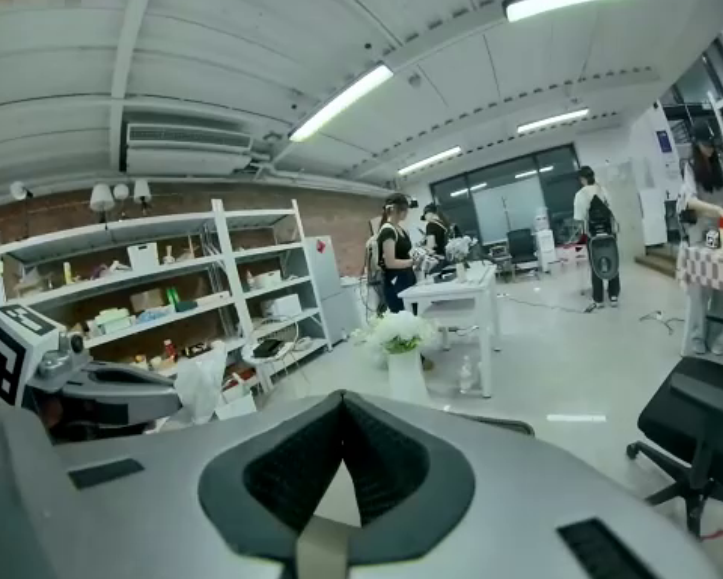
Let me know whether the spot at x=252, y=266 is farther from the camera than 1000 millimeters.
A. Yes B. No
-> A.
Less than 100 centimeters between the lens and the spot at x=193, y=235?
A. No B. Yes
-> A.
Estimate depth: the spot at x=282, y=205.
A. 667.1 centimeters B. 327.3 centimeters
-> B.
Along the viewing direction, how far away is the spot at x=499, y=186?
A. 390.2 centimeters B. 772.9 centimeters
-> A.
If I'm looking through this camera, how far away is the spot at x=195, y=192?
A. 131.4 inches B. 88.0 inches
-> B.
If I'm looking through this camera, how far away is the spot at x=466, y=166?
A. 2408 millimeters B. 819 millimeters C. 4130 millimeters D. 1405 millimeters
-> C.
